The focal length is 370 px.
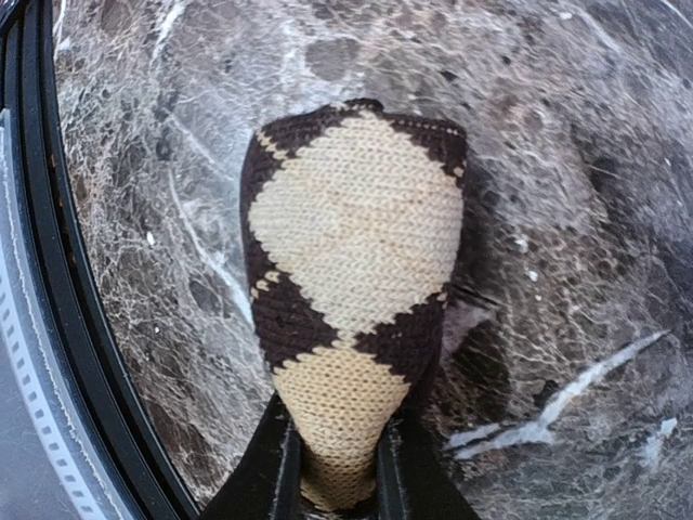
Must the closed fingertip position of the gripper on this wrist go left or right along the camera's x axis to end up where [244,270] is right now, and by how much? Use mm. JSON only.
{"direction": "left", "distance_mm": 29}

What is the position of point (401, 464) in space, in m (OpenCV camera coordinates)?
(0.011, 0.033, 0.054)

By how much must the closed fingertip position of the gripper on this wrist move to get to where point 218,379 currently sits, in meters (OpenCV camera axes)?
(-0.041, 0.011, 0.037)

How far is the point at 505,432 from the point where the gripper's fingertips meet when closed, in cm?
5.1

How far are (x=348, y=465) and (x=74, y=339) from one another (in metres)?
0.16

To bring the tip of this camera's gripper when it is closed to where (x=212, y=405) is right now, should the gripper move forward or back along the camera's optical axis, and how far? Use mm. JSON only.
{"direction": "forward", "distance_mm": 39}

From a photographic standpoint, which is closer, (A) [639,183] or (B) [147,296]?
(A) [639,183]

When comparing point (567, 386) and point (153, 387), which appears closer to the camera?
point (567, 386)

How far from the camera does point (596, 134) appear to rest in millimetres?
78

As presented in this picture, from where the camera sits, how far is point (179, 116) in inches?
4.67

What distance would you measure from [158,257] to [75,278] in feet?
0.20

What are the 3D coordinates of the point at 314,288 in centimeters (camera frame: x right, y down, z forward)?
(-0.4, 0.5, 6.1)

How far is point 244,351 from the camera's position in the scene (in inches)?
4.49

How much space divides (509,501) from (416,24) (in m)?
0.15

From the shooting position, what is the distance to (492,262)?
0.294 ft

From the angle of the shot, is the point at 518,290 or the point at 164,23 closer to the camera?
the point at 518,290

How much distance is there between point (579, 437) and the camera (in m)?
0.08

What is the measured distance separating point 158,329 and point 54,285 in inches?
3.12

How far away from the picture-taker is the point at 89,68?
0.451ft

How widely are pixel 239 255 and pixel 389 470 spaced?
0.08 m

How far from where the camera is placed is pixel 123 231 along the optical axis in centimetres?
12.9

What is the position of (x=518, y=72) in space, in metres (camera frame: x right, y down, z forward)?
(0.050, -0.051, 0.084)

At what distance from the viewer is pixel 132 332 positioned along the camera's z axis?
13.1 centimetres

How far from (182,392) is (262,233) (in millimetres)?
90

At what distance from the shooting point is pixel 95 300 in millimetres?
138
